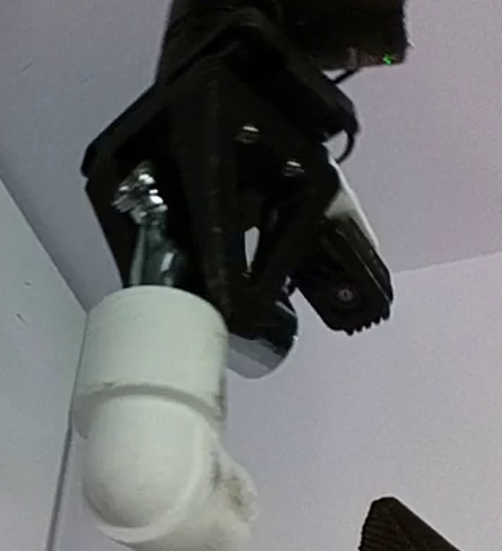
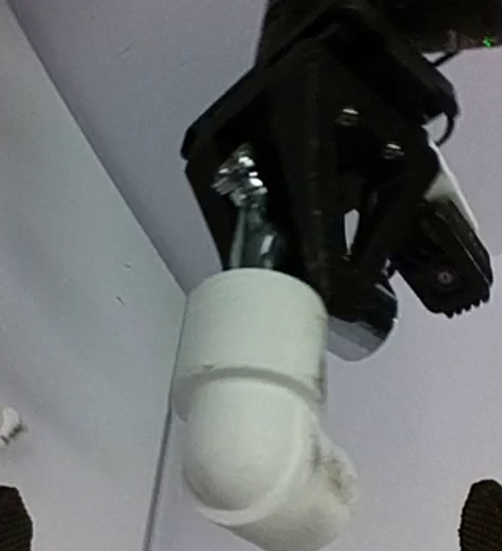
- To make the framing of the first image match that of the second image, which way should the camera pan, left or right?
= left
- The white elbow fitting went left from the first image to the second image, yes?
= no
